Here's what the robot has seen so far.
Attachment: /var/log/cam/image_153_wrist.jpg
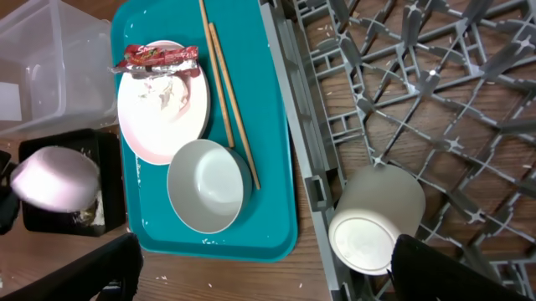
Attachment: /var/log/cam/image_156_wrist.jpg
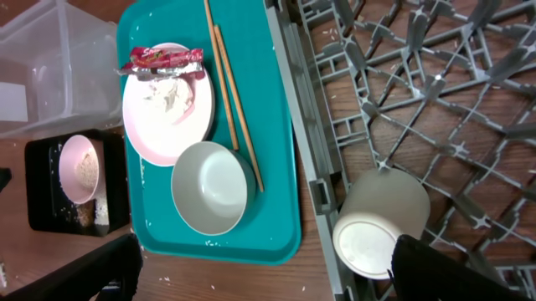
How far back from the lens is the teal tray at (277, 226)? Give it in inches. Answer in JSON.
{"value_in": 14.0}
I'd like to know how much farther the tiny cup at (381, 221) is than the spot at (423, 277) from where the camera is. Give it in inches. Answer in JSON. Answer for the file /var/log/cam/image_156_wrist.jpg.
{"value_in": 4.6}
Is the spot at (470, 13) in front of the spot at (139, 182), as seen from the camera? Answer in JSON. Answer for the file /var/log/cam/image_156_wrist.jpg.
{"value": true}
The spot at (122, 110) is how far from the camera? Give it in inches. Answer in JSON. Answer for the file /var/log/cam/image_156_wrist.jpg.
{"value_in": 17.7}
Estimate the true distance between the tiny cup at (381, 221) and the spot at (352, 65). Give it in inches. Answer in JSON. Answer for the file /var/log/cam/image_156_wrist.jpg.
{"value_in": 6.8}
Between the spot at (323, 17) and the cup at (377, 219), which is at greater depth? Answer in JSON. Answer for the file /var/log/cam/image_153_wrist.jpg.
{"value": "spot at (323, 17)"}
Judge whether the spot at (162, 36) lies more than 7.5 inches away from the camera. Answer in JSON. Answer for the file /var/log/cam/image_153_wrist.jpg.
{"value": true}
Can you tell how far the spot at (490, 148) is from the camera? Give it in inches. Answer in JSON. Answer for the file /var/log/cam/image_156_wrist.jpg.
{"value_in": 10.0}
